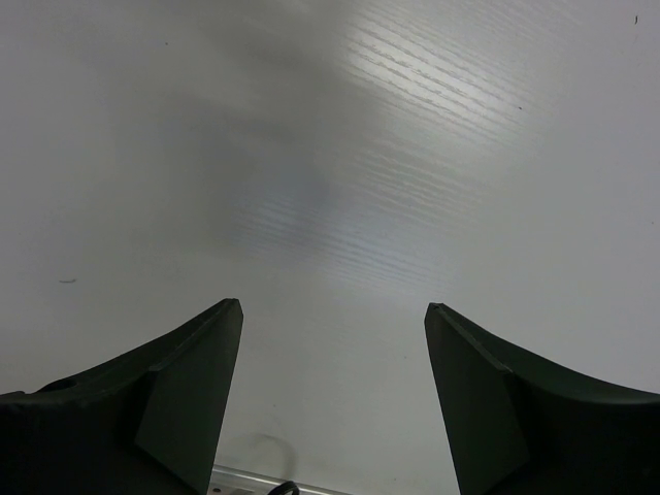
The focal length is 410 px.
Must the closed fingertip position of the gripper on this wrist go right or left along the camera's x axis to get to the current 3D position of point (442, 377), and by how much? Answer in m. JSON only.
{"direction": "right", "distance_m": 0.035}

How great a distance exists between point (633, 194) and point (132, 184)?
0.943 feet

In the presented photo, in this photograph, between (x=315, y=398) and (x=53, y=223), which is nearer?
(x=53, y=223)

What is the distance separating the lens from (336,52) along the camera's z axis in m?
0.196

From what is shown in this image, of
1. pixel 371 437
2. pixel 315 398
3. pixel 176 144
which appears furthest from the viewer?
pixel 371 437

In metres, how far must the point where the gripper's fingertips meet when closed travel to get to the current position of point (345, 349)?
0.141

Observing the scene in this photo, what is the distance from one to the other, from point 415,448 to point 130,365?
0.303m

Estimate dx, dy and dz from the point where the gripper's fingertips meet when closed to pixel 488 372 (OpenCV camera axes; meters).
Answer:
(0.035, 0.004, -0.061)

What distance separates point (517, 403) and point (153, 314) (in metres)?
0.243

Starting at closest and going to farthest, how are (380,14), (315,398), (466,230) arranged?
(380,14)
(466,230)
(315,398)

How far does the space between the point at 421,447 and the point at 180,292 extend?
22.9cm

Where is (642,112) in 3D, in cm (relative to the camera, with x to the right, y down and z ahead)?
(16.3, -7.5, 21.4)

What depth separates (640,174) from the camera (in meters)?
0.230

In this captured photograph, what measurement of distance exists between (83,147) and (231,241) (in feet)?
0.300

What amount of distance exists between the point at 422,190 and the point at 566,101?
0.283ft

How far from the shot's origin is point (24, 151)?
212mm

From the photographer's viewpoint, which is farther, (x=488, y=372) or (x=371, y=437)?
(x=371, y=437)

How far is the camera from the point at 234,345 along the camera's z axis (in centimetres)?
14.2

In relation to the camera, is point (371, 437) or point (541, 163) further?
point (371, 437)

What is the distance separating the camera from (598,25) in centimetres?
19.4

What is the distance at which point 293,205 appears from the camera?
23.2 centimetres

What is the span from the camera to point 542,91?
0.680ft

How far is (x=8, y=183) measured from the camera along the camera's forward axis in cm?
22.0

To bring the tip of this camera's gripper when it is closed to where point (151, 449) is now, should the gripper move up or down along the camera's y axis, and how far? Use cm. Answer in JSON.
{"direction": "down", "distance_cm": 1.7}

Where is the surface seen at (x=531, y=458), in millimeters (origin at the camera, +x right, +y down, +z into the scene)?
(33, 35, 68)

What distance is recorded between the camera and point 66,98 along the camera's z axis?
7.92 inches

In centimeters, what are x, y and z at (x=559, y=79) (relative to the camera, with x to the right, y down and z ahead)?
(11.3, -8.8, 20.5)
